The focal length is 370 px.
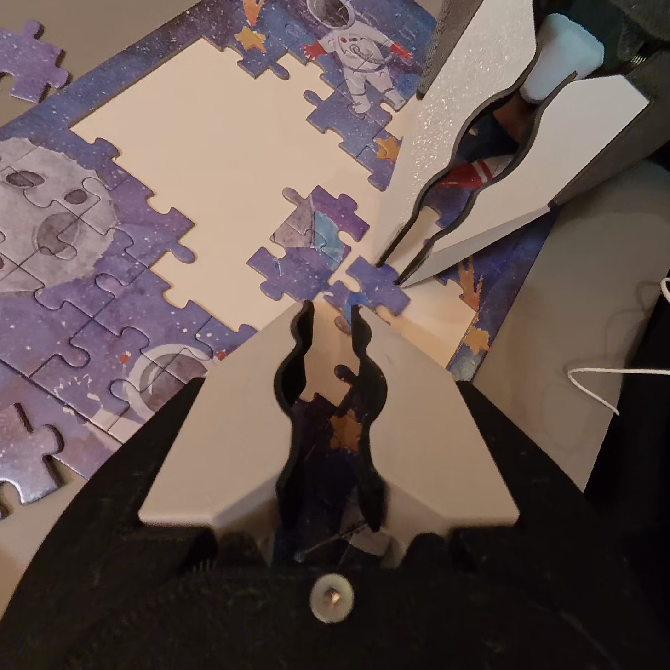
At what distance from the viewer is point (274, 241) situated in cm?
16.5

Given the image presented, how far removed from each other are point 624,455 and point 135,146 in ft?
0.878

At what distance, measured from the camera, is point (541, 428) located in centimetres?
17.5

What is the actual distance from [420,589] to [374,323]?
7.9cm

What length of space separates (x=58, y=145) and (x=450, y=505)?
19.0 centimetres

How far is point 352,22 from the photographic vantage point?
8.48 inches

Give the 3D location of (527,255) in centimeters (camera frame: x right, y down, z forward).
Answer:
(10.6, -4.3, 20.3)

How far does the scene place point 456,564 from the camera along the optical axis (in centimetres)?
6.1

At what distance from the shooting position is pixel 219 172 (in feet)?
0.551

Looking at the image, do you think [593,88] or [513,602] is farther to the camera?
[593,88]

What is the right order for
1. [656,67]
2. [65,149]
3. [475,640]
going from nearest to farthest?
[475,640] → [656,67] → [65,149]

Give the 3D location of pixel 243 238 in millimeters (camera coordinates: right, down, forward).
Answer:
(-40, -42, 163)

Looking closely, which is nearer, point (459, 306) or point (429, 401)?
point (429, 401)

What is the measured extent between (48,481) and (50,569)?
0.080 meters

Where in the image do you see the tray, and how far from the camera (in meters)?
(214, 139), 0.172 meters

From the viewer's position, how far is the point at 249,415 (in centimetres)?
8.4

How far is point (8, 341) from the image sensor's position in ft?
0.420

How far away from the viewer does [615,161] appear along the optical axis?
0.130 m
